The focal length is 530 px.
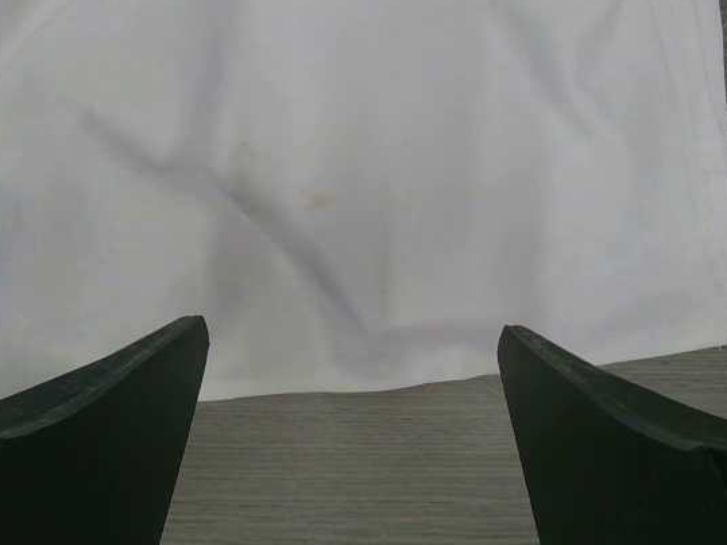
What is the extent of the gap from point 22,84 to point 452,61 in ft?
0.681

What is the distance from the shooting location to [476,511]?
26.2cm

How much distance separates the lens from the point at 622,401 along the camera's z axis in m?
0.090

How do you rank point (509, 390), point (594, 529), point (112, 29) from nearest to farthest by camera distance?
1. point (594, 529)
2. point (509, 390)
3. point (112, 29)

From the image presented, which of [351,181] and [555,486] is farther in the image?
[351,181]

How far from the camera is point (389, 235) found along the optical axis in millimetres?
256

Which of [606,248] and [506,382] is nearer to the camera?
[506,382]

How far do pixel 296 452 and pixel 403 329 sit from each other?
3.19 inches

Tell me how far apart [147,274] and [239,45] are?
4.68 inches

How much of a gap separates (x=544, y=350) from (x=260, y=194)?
0.563 ft

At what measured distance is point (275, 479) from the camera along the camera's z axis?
0.856 feet

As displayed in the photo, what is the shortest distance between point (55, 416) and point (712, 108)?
296mm

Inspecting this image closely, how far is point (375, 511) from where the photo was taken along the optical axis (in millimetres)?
262

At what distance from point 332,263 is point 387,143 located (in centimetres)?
6.3

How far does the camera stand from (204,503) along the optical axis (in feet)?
0.856

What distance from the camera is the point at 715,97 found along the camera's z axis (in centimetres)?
25.4

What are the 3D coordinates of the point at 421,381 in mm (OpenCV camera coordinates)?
(28, 53, 259)

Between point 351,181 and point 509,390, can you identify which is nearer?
point 509,390

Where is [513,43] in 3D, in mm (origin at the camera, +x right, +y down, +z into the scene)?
(72, -109, 252)

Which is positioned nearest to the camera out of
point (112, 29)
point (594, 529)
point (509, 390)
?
point (594, 529)

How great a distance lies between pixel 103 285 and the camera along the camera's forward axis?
25.6 centimetres

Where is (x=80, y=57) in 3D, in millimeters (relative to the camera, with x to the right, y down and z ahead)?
(-136, -103, 251)

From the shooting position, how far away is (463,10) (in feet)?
0.825
